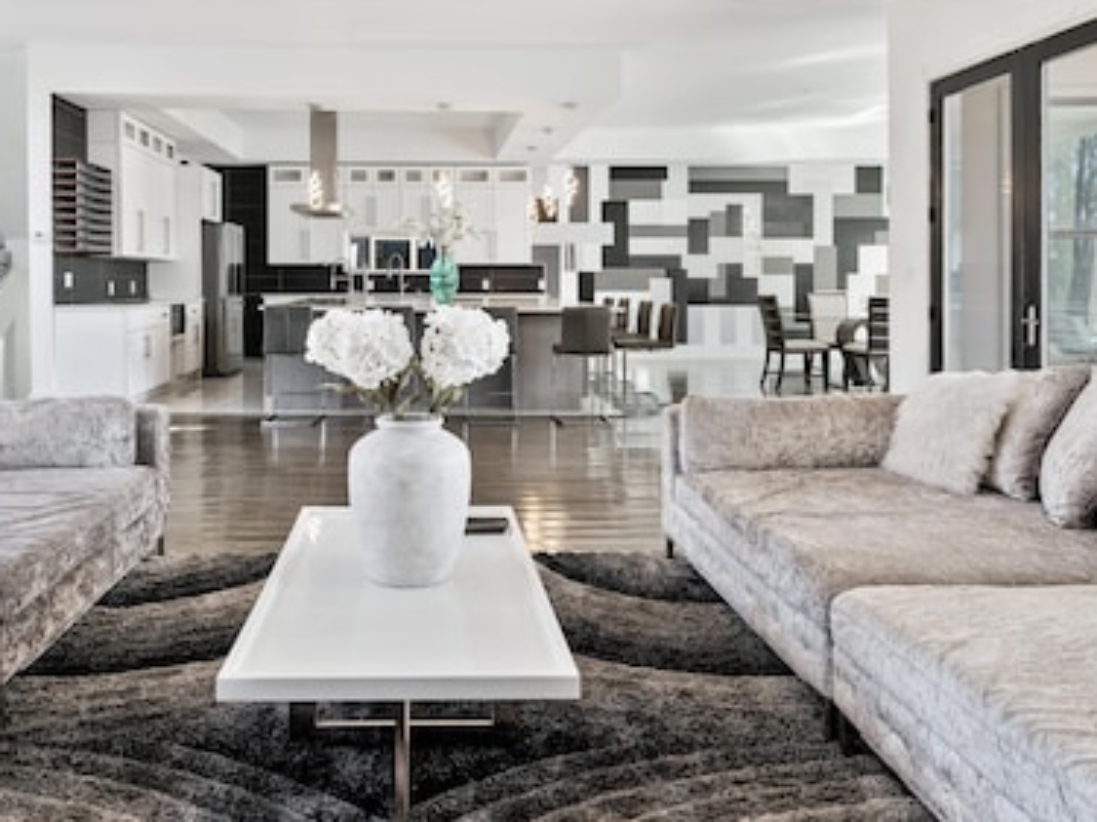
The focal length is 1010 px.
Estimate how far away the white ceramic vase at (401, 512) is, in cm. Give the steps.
Endpoints: (409, 417), (409, 588)
Real size ≈ 39.0 cm
Size in the image = 588 - 417 = 171 px
Depth = focal length × real size / size in the image = 1010 × 39.0 / 171 = 230.4 cm
